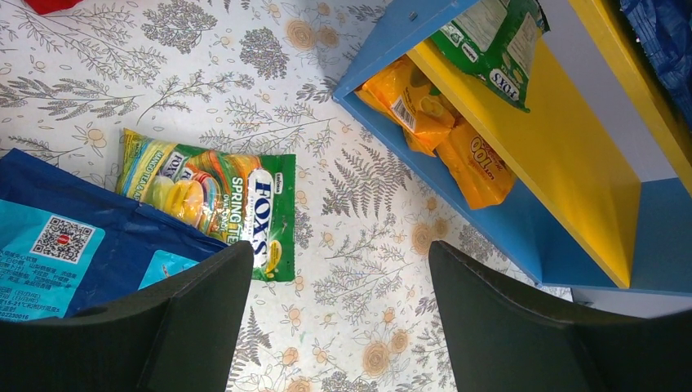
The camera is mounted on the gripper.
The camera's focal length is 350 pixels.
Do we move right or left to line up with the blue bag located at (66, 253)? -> Left
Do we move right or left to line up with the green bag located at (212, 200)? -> Left
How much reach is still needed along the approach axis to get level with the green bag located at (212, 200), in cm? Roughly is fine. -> 13 cm
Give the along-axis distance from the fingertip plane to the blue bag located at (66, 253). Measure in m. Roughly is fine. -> 0.05 m
